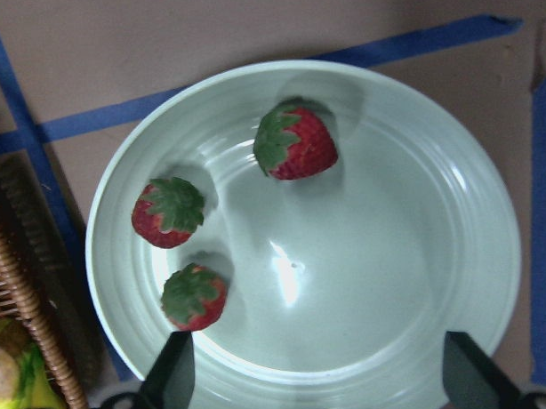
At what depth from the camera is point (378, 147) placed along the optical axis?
0.606 feet

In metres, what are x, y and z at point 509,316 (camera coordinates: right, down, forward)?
(0.105, 0.050, 0.182)

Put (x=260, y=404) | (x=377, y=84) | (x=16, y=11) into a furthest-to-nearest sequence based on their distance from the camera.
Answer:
(x=260, y=404) > (x=16, y=11) > (x=377, y=84)

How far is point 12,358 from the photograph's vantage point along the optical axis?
0.561 feet

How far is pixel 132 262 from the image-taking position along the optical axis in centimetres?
20.8

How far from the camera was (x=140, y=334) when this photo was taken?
0.705 ft

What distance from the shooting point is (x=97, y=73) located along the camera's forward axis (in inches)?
7.55

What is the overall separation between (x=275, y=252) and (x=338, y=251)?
0.032 meters

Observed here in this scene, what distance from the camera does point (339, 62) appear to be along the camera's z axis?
0.593 feet

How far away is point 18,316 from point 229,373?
0.112 meters

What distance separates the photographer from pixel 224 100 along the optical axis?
0.176m

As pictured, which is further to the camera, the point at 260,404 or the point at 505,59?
the point at 260,404

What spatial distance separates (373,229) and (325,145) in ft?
0.175

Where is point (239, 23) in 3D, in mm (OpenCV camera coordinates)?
(-14, -78, 179)

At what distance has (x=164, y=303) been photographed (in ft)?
0.661

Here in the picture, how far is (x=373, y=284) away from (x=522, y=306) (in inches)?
3.04

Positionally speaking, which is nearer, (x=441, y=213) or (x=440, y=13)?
(x=440, y=13)

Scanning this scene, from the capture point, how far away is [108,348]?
0.241 m

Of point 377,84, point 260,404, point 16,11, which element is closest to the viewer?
point 377,84

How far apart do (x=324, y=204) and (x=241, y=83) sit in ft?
0.227

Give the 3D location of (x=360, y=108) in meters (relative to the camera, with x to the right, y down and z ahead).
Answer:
(0.037, -0.041, 0.176)

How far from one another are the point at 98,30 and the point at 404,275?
18.4 cm

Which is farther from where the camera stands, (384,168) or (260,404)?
(260,404)
